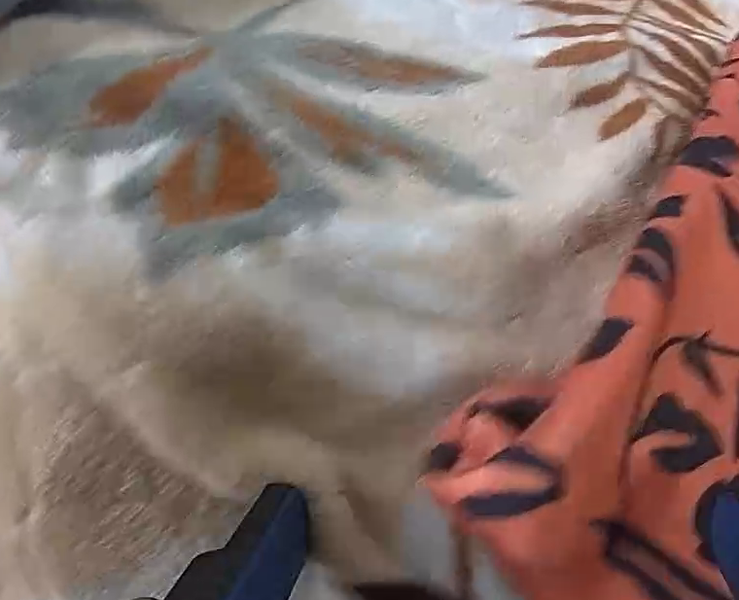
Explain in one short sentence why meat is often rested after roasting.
Resting lets the juices settle back through the meat, so less is lost when it's carved.
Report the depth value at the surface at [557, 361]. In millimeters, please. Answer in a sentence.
It's 150 millimeters away.
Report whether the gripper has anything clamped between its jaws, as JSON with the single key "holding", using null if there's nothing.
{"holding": null}
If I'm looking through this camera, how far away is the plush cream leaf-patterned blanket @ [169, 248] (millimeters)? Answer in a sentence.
The depth is 123 millimeters.
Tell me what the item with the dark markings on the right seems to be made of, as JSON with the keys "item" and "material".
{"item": "orange item with dark markings", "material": "fabric"}
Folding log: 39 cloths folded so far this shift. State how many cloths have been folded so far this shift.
39 cloths
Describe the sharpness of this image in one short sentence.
The image is soft and blurry, with smeared detail in many areas.
